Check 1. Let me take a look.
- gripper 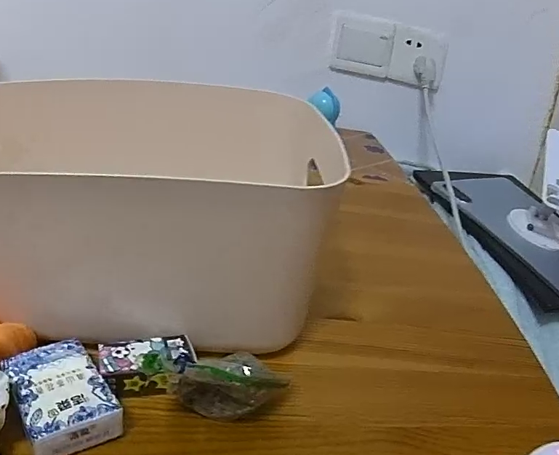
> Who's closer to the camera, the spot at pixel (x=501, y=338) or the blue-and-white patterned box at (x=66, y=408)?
The nearer one is the blue-and-white patterned box at (x=66, y=408).
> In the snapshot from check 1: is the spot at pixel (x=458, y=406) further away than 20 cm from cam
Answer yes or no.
yes
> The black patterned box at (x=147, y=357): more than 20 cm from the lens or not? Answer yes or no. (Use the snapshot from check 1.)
yes
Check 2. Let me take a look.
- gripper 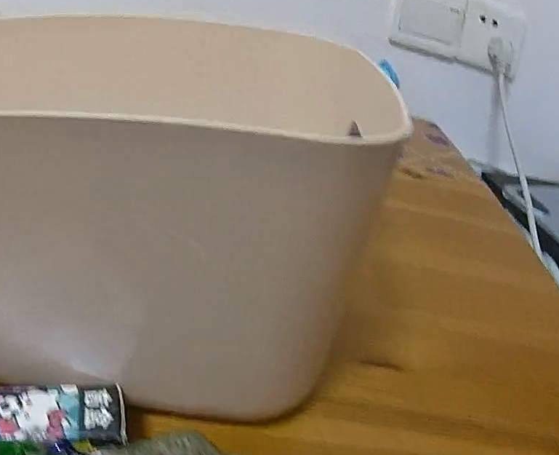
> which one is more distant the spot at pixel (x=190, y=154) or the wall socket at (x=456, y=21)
The more distant is the wall socket at (x=456, y=21).
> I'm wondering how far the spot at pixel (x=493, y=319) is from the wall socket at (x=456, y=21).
About 45.1 cm.
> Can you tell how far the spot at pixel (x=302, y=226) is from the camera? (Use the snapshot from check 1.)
27.1 cm or so.
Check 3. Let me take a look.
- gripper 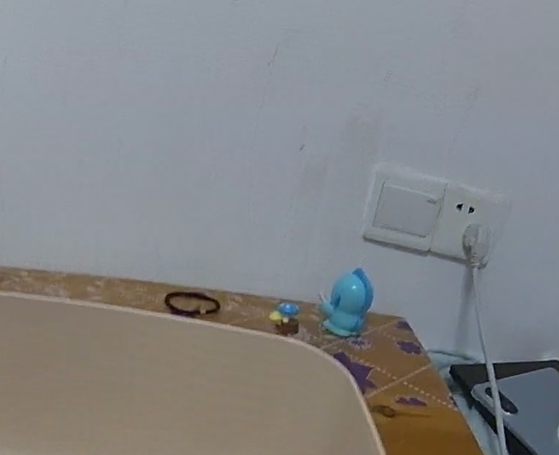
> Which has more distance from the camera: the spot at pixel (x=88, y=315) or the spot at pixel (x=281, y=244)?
The more distant is the spot at pixel (x=281, y=244).
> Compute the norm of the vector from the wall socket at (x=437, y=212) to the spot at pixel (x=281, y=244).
About 19.2 cm, straight-line.
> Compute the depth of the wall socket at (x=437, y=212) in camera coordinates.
Maybe 63.2 cm.
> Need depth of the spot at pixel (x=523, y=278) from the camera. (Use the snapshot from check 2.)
Approximately 35.3 cm.
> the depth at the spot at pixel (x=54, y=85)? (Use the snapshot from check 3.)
Approximately 54.4 cm.
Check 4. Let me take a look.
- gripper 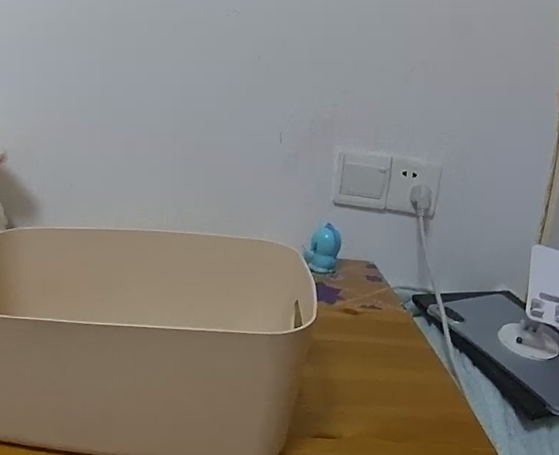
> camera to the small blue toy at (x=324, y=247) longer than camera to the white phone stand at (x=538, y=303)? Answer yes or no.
yes
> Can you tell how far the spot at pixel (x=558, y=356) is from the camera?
Its depth is about 70.3 cm.
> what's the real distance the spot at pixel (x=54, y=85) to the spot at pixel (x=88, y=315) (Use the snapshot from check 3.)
Roughly 36.7 cm in a straight line.
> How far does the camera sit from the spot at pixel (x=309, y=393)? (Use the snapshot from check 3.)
Depth: 27.2 cm.
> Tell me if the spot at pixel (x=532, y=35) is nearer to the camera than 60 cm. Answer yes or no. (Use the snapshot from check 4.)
no
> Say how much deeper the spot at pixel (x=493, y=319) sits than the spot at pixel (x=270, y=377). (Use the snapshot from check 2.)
Close to 12.3 cm.
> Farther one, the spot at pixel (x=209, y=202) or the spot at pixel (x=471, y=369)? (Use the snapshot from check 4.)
That would be the spot at pixel (x=209, y=202).
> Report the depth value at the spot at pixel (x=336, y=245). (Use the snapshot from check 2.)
I'd say 15.3 cm.
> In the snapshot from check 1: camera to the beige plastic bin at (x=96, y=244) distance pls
Roughly 25.9 cm.
